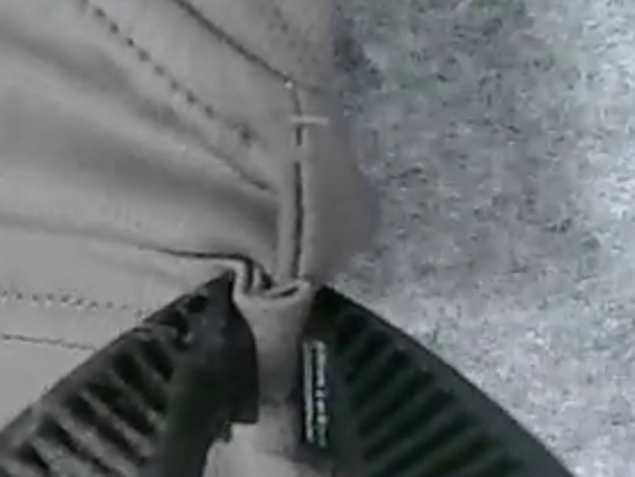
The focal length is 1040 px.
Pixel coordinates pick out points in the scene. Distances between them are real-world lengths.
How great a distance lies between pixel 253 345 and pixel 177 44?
41 mm

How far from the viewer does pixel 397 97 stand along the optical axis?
0.163m

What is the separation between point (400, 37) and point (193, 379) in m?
0.069

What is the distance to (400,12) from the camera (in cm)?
15.6

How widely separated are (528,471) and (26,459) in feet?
0.155

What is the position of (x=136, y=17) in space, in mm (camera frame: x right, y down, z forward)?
(-24, -30, 138)

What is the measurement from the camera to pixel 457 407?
11.1cm

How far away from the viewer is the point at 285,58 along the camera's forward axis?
140 millimetres

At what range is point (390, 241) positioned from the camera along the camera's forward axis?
177 mm

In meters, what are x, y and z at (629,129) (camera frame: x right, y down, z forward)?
(0.049, -0.017, 0.163)

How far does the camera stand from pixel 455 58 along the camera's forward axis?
6.27 inches

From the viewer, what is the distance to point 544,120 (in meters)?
0.163

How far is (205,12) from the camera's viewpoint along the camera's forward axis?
13.8 cm

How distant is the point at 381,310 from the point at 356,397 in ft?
0.225

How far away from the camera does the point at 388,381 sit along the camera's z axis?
4.60 inches

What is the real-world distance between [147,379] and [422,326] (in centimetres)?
8.1

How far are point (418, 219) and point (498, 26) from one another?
36mm

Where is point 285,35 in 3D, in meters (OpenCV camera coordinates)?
(-0.004, -0.028, 0.140)
